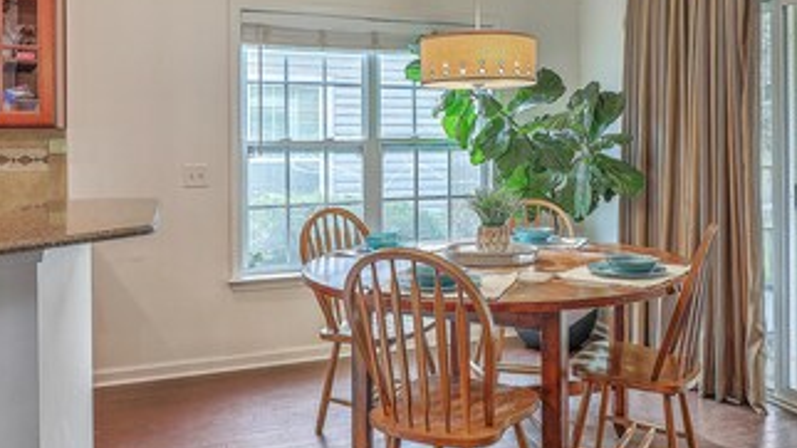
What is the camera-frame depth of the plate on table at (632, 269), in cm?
271.5
